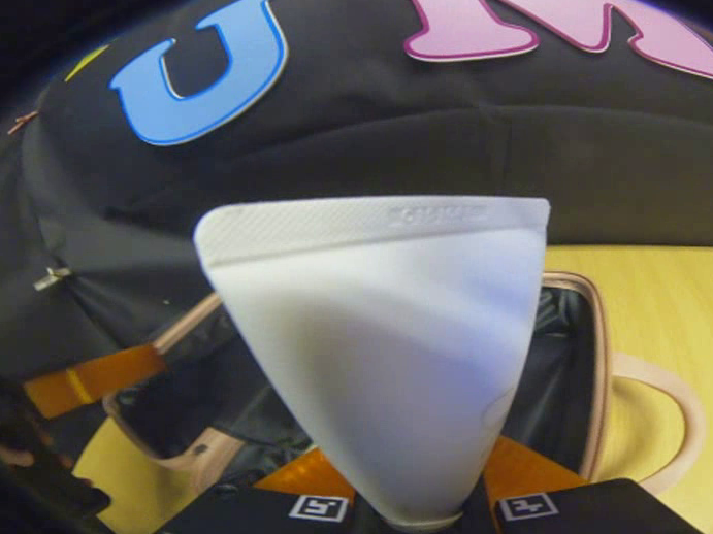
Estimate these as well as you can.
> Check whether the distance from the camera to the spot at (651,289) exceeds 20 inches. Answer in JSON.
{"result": false}
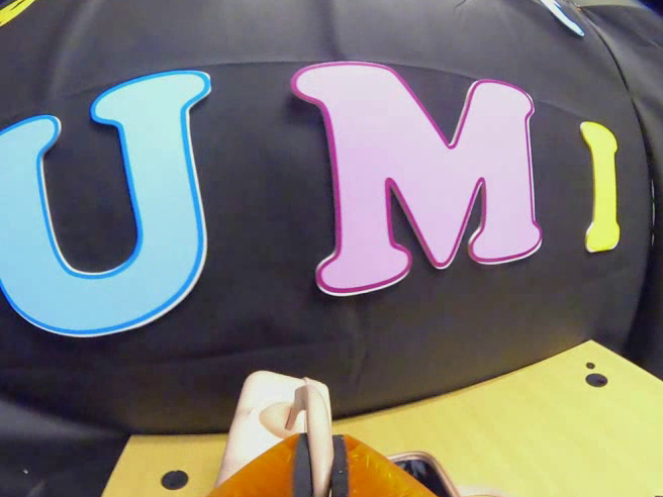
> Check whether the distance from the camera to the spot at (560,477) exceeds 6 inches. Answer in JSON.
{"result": true}
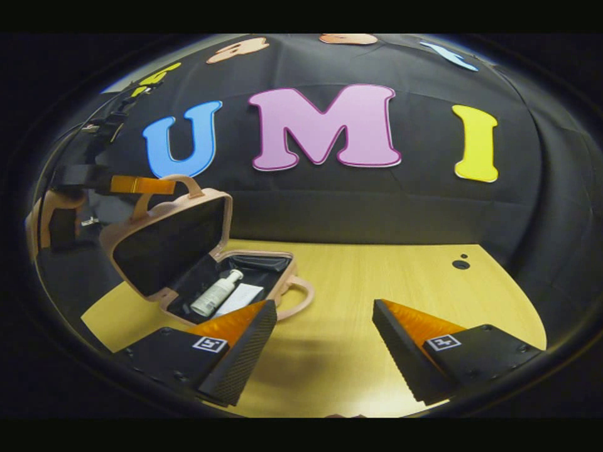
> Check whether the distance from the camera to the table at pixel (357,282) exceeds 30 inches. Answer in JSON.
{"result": false}
